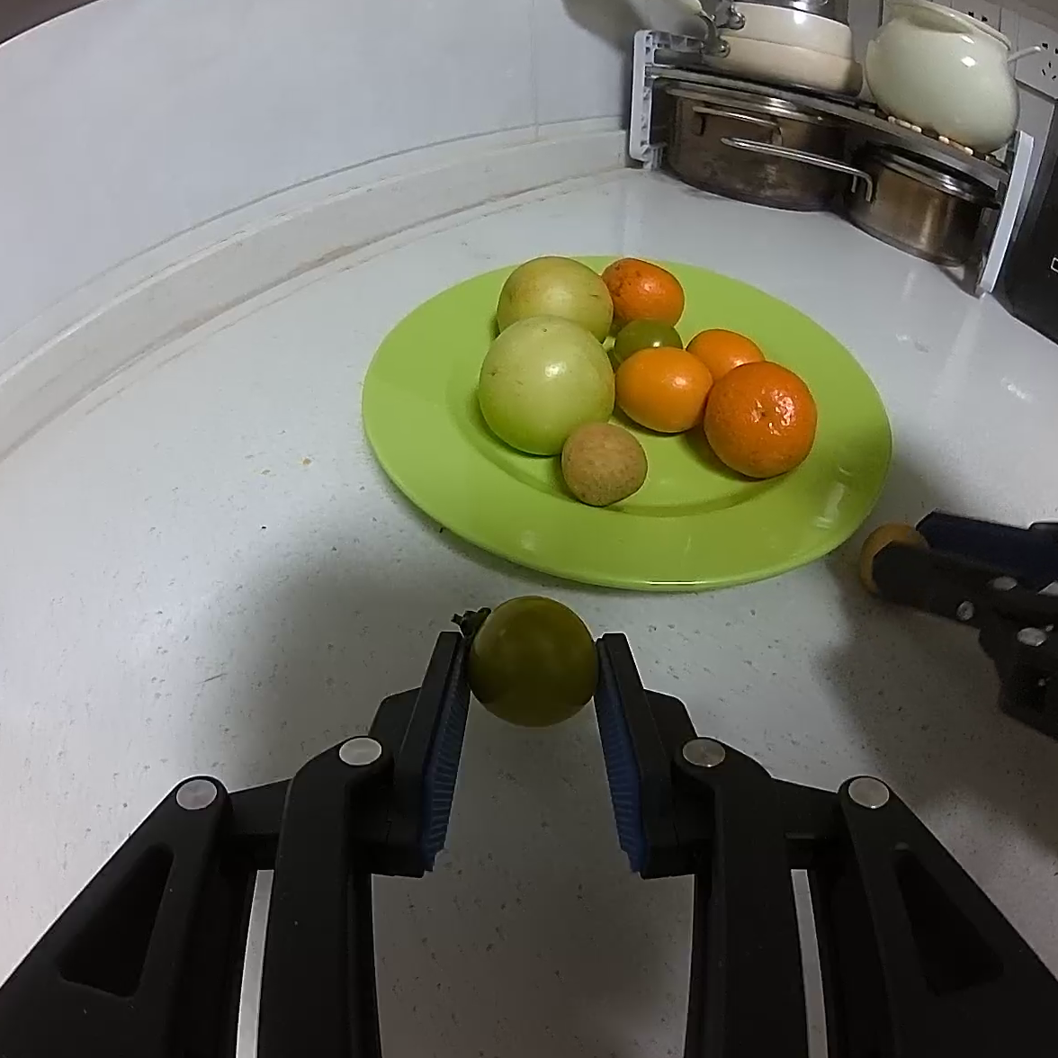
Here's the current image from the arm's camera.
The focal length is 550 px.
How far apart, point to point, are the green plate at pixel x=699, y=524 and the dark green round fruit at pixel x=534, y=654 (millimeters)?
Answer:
About 87 millimeters.
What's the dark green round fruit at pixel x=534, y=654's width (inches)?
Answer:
roughly 1.0 inches
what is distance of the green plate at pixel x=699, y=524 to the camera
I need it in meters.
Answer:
Its depth is about 0.167 meters.
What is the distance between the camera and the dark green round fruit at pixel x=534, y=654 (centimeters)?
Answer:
Depth: 10.0 centimeters.
